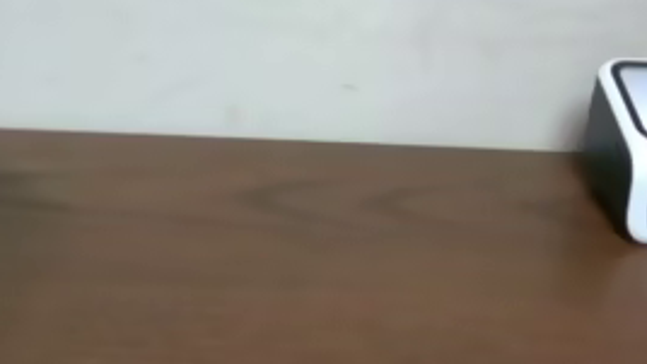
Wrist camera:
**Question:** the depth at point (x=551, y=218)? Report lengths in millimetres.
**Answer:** The estimated depth of point (x=551, y=218) from the camera is 521 mm.

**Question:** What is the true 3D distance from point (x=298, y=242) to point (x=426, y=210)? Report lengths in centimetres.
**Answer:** Going straight from point (x=298, y=242) to point (x=426, y=210) covers 9.5 cm.

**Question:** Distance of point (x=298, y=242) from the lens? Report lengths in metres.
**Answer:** From where the picture was taken, point (x=298, y=242) is about 0.481 m away.

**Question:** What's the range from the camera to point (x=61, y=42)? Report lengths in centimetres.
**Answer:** Measured from the camera, point (x=61, y=42) is 59.2 cm away.

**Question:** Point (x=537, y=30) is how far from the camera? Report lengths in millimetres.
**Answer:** The camera sees point (x=537, y=30) at a depth of 583 mm.

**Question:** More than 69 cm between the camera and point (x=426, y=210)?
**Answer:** no

